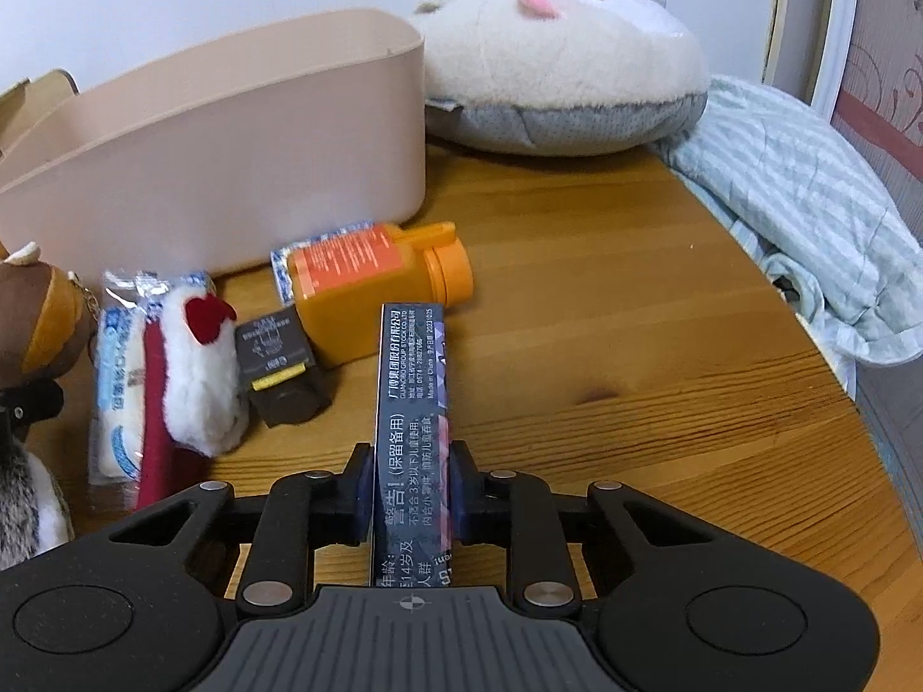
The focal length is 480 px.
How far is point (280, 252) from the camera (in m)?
0.26
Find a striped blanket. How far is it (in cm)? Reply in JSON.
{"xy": [796, 204], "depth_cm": 29.8}
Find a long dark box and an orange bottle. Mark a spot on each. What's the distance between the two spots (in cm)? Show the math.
Long dark box: at (414, 402), depth: about 13.6 cm
Orange bottle: at (375, 287), depth: about 19.6 cm
Difference in the image plane: about 4.3 cm
Depth difference = 19.6 - 13.6 = 6.0 cm
Distance = sqrt(difference in the image plane^2 + depth difference^2) = sqrt(4.3^2 + 6.0^2) = 7.4 cm
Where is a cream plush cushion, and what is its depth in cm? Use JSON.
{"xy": [560, 71], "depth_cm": 25.0}
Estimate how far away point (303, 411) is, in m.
0.20
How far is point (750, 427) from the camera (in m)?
0.18
